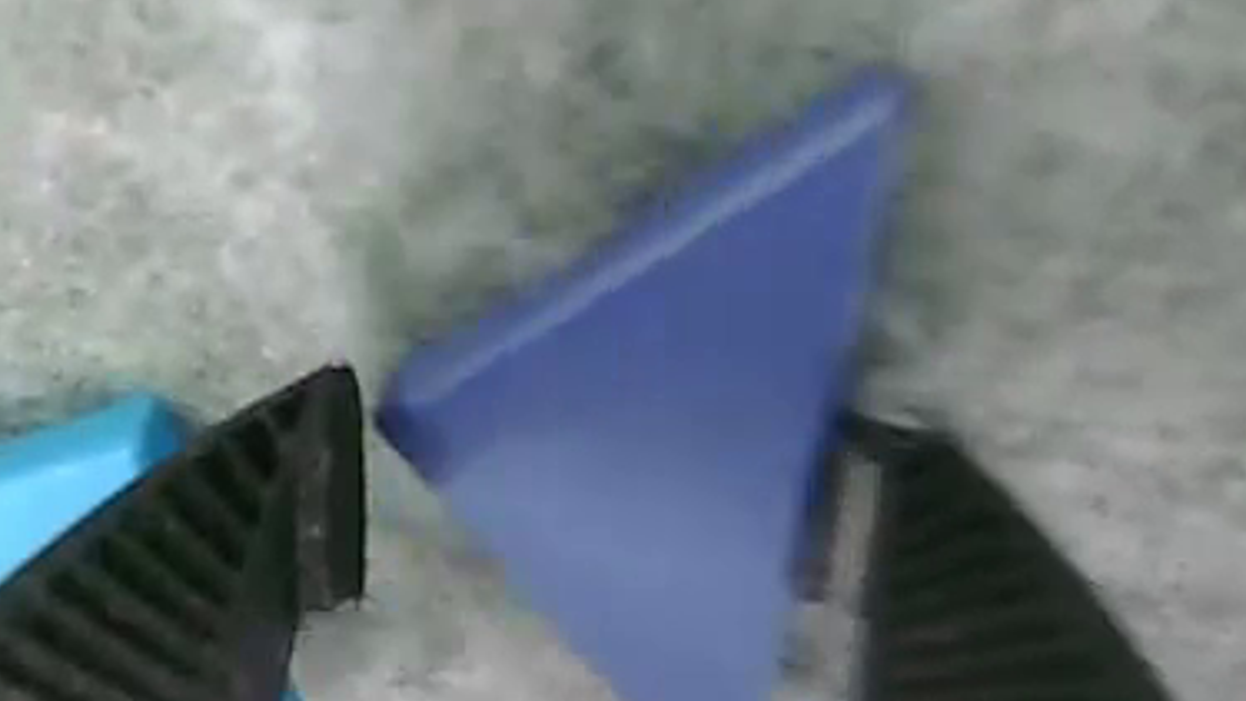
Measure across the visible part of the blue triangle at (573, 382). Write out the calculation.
Actual size: about 3.1 cm
Endpoints: (423, 346), (823, 443)
Size in pixels = sqrt((823 - 423)^2 + (443 - 346)^2) = 412 px
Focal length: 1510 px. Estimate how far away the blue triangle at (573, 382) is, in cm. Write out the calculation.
Distance from the camera = focal length * actual size / size in pixels = 1510 * 3.1 / 412 = 11.4 cm
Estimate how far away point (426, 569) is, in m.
0.14
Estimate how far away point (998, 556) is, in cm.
10.2
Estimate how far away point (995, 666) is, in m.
0.09
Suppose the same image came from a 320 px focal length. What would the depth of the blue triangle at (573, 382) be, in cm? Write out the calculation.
Distance from the camera = focal length * actual size / size in pixels = 320 * 3.1 / 412 = 2.4 cm
